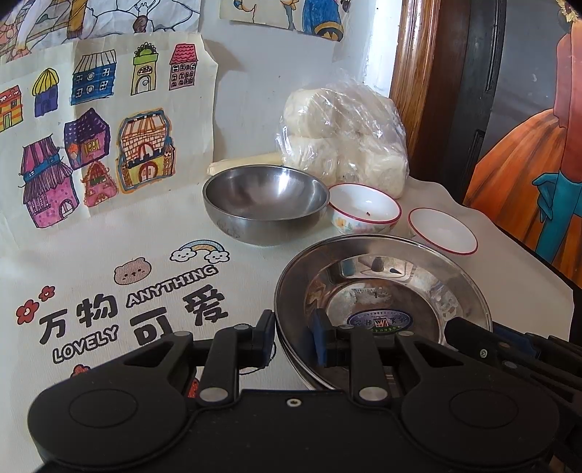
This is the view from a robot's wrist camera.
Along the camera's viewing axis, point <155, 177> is 32.4 cm out.
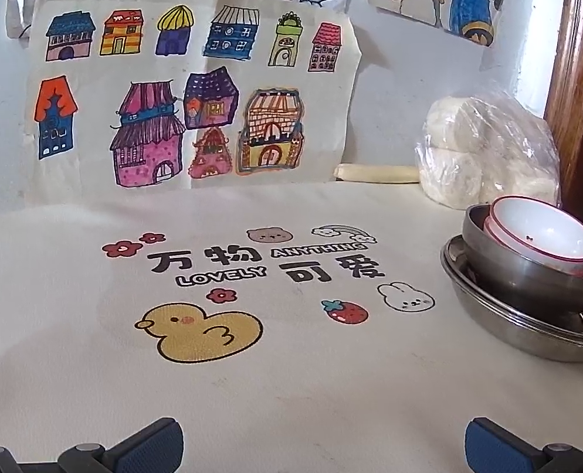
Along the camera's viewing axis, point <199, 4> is 40.0 cm out.
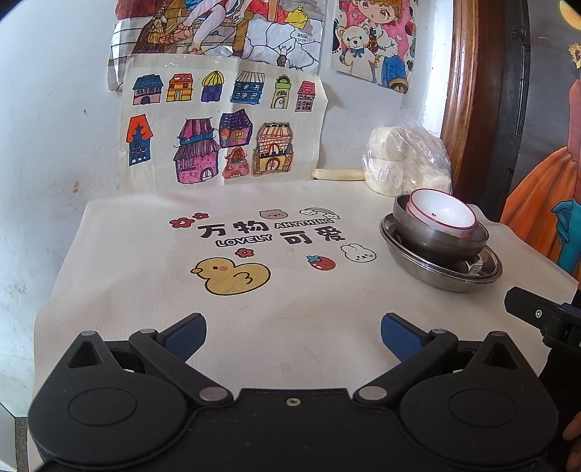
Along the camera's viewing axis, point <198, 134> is 39.9 cm out.
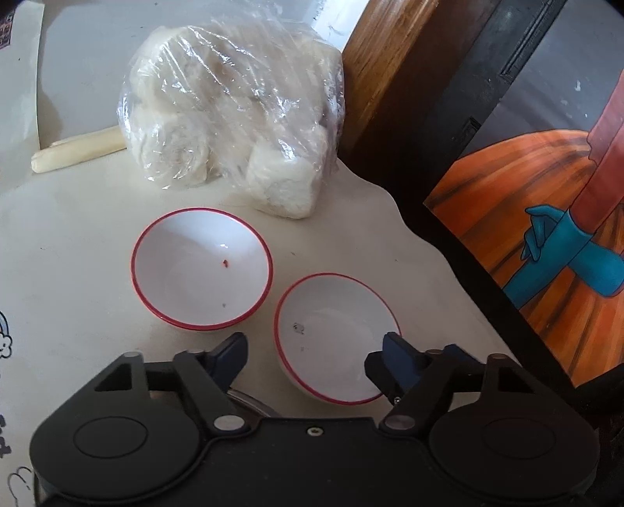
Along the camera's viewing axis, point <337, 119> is 23.0 cm out.
